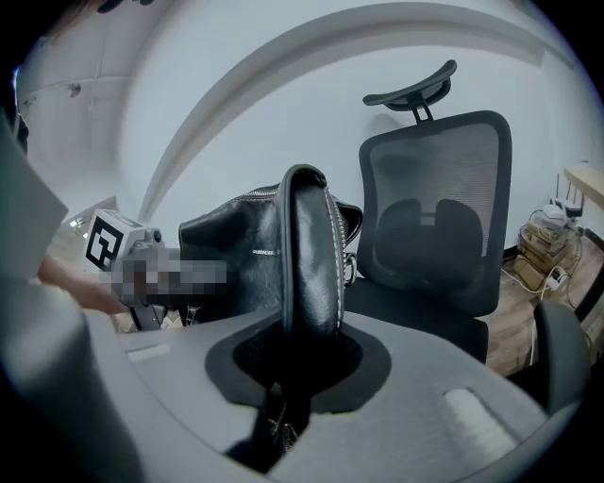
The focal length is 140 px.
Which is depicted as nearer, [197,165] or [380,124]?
[380,124]

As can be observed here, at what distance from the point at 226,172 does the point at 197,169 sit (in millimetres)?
298

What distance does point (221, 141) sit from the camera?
27.01 inches

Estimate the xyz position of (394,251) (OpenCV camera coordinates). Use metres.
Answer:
(0.295, 0.038, 0.409)

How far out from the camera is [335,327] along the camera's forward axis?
7.7 cm

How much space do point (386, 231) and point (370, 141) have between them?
0.358 m

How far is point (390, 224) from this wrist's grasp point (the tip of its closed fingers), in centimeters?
43.3

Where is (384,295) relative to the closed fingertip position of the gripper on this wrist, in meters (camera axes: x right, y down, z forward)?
(0.271, 0.129, 0.300)

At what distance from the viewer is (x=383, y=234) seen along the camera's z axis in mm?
436

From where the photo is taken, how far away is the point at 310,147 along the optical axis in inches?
23.56

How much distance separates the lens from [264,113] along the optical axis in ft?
1.820

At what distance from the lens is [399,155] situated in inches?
15.20

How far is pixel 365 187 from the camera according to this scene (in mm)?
496

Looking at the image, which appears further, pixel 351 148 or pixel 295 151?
pixel 295 151

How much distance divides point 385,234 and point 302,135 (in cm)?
56.2

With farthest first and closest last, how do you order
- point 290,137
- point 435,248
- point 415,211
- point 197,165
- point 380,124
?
point 197,165 → point 290,137 → point 380,124 → point 415,211 → point 435,248

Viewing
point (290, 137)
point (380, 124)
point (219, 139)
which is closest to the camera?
point (380, 124)

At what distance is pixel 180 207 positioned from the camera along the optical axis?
1.103m

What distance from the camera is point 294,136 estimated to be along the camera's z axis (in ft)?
1.925

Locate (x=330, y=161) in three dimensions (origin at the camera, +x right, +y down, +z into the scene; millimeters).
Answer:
(130, -362, 608)

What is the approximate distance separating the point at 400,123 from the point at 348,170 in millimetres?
313

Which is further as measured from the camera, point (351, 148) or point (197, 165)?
point (197, 165)

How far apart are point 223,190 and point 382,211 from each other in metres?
0.937

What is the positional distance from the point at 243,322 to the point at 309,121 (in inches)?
29.41

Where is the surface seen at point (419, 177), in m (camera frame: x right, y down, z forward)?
(0.350, -0.185, 0.337)

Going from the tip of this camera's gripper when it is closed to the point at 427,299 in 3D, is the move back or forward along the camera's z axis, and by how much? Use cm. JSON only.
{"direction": "forward", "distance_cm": 23.2}

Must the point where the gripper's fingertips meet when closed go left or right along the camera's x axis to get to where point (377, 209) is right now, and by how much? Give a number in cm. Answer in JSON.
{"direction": "right", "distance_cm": 27.0}
